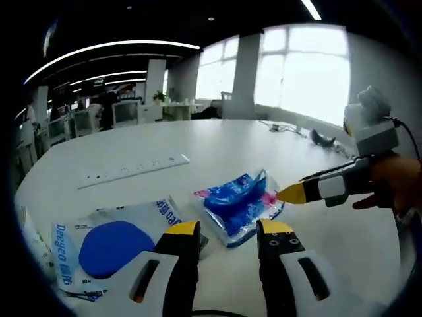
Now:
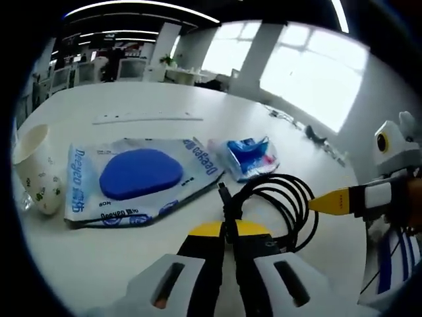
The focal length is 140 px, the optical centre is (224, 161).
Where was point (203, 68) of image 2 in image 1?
[197, 97]
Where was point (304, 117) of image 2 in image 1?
[307, 122]
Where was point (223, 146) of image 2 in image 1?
[200, 206]
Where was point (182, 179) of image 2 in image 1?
hidden
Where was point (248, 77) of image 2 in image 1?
[240, 96]
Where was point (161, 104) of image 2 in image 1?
[145, 152]
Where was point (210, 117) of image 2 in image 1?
[199, 156]
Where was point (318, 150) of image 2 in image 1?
[329, 154]
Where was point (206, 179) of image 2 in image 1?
hidden
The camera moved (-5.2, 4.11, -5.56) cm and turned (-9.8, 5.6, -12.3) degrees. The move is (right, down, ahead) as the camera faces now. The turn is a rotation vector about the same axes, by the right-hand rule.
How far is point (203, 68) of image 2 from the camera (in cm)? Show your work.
Match in image 1: (197, 97)
Lens distortion: too large to triangulate
Estimated depth ≈ 369.6 cm
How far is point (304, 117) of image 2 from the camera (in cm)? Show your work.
Match in image 1: (307, 122)
Lens distortion: too large to triangulate
Estimated depth ≈ 193.1 cm
